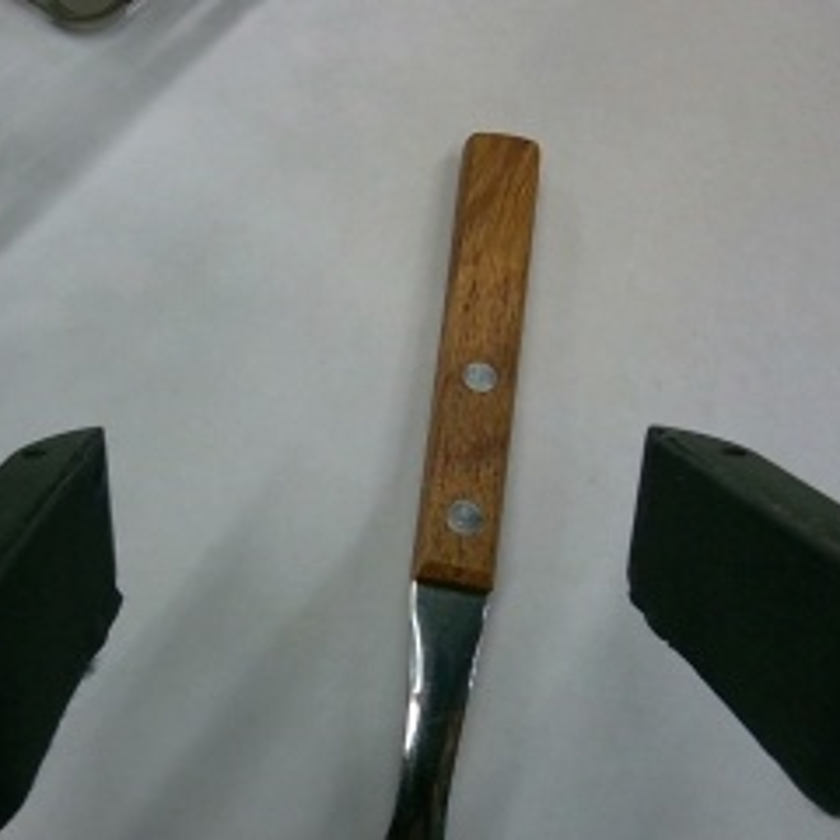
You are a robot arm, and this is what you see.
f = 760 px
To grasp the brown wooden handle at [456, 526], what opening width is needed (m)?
0.014 meters
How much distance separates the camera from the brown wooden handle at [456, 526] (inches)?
4.9 inches
